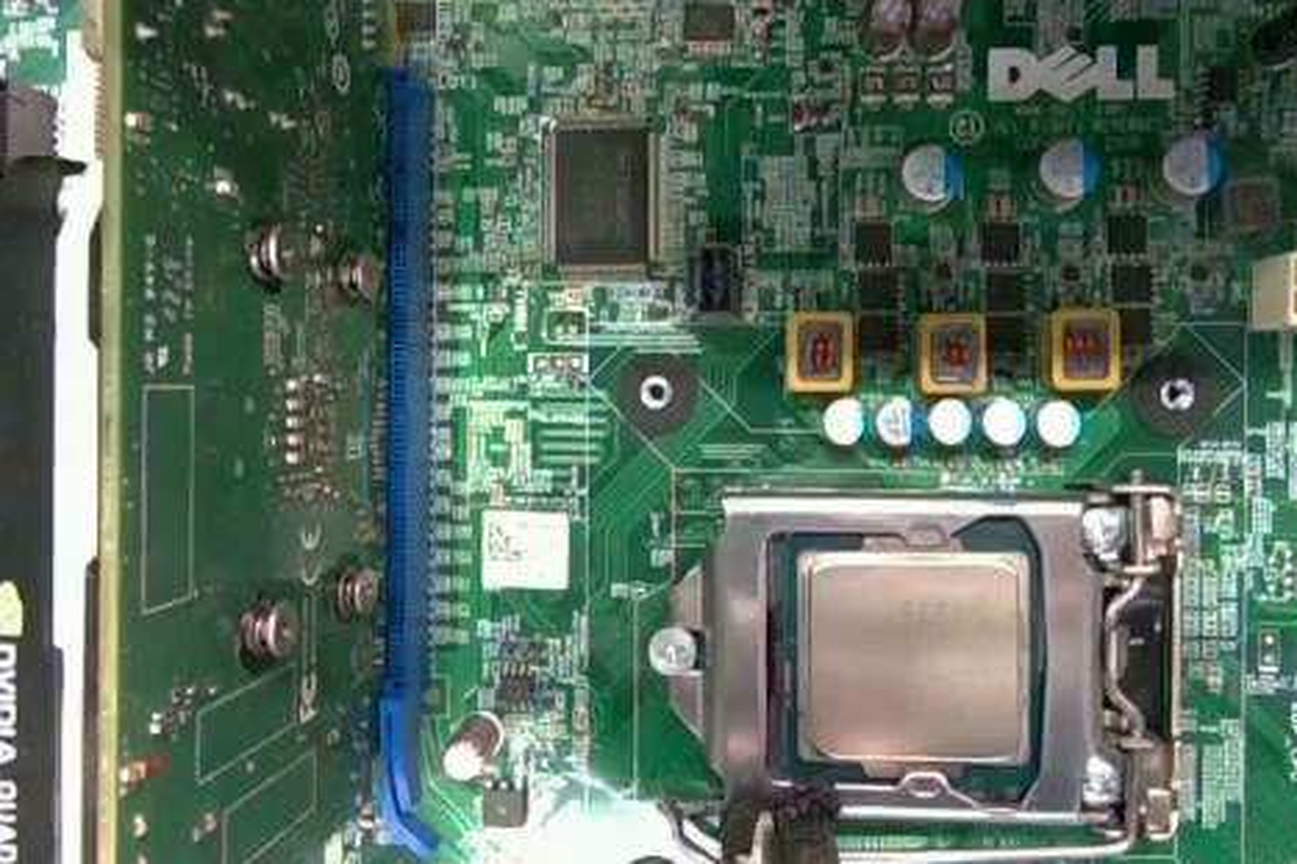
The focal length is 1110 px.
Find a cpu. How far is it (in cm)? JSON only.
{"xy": [920, 659], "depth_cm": 15.5}
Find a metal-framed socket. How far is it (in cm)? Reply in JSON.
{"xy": [1123, 670], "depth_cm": 15.5}
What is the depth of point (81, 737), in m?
0.096
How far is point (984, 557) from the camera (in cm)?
15.4
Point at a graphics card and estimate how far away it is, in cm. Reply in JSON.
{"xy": [181, 409], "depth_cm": 10.4}
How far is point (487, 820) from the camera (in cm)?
16.3
